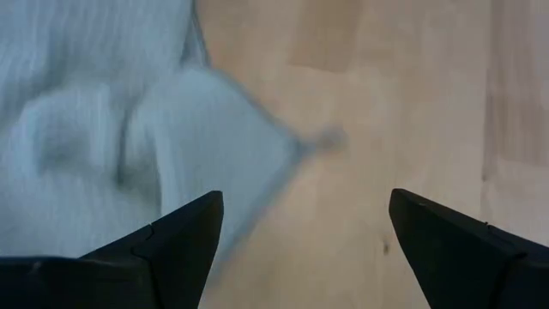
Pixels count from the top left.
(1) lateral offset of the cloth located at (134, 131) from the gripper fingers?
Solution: 10.4 cm to the left.
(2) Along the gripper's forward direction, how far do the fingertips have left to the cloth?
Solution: 7.9 cm.
